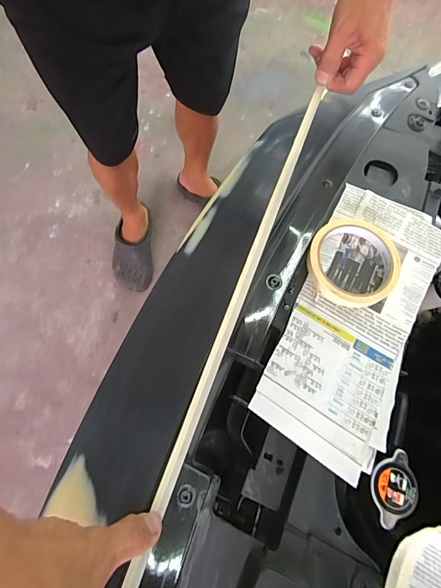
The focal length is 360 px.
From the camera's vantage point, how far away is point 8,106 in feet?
3.695

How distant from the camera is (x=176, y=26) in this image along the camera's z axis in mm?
531

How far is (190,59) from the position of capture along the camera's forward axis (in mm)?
582

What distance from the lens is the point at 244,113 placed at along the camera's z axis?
1.236m

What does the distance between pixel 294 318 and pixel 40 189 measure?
3.315 ft

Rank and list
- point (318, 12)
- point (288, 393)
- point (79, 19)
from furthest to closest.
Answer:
point (318, 12) → point (79, 19) → point (288, 393)

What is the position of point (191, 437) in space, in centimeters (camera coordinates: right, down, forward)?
(-2.6, 12.1, 35.6)

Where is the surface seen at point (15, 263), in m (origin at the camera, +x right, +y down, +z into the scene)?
(-0.601, -0.100, 1.066)

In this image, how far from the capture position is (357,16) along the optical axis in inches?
13.70

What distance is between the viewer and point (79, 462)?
396mm

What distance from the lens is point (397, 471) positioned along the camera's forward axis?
1.217 ft

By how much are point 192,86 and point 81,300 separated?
0.687 m

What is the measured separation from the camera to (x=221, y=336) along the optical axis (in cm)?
36.7

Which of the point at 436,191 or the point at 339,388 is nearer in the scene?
the point at 339,388

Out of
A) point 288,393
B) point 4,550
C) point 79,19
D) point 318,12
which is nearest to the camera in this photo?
point 4,550

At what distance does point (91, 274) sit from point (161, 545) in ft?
2.788

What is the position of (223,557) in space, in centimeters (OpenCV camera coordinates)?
(0.3, 21.4, 35.7)

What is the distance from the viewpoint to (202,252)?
0.430 m

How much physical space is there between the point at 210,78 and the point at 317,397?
1.818ft

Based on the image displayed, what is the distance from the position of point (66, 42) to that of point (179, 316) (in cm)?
39.7

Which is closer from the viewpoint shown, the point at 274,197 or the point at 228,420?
the point at 274,197

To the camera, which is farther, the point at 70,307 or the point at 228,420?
the point at 70,307

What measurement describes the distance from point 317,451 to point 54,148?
115.0 cm
